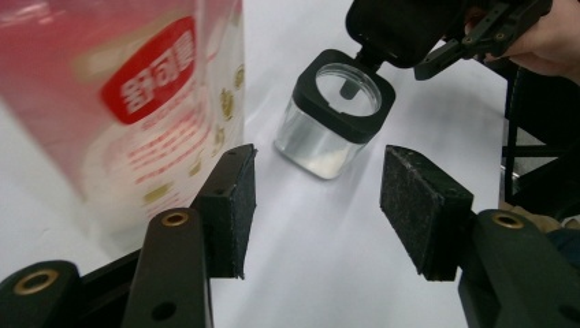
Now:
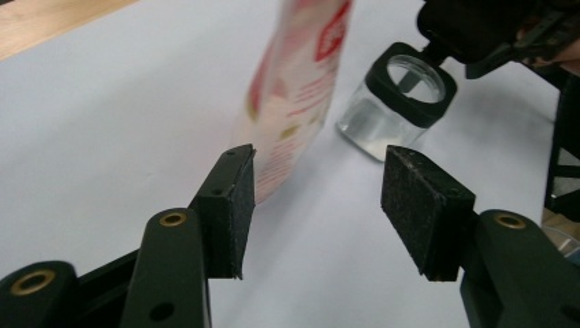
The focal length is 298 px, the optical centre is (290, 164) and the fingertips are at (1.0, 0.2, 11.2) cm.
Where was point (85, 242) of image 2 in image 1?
out of view
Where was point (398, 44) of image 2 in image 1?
[329, 51]
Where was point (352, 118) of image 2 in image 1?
[291, 133]
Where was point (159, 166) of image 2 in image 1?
[60, 216]
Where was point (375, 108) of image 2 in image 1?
[313, 123]
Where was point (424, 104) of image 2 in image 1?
[358, 118]
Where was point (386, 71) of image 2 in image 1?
[315, 85]
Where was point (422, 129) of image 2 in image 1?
[359, 145]
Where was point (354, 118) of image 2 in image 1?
[294, 133]
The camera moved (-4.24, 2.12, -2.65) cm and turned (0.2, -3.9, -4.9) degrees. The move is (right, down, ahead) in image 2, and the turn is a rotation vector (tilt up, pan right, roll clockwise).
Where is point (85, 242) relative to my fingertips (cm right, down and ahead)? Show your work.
Same point in image 1: out of view, so can't triangulate
Estimated depth ~ 20.3 cm
Right of the camera ~ -14.1 cm
Down from the camera ~ 5.4 cm
From the fingertips = (right, down, depth) - fingertips = (-14.1, 5.4, 20.3) - (1.0, 0.2, 11.2) = (-15.1, 5.2, 9.1) cm
If I closed now, would that point be between the fingertips? no
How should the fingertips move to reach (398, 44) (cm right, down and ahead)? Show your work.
Same point in image 1: (329, 51)
Lens distortion: small
With the camera's turn undone = (329, 51) rotated by (-0.2, 3.9, 4.9) degrees = (359, 55)
Disparity in x = 359 - 398 = -39 px
Pixels from centre = 359 - 290 = 69 px
Depth = (focal length * move right - pixels from centre * move ahead) / disparity = (298 * (-4.24) - 69 * (-2.65)) / (-39) = (-1263.52 - (-182.85)) / (-39) = -1080.67 / (-39) = 27.7 cm
Right of the camera ~ 10.2 cm
Down from the camera ~ -11.2 cm
From the fingertips = (right, down, depth) - fingertips = (10.2, -11.2, 27.7) - (1.0, 0.2, 11.2) = (9.2, -11.4, 16.5) cm
If I closed now, would that point be between the fingertips? no
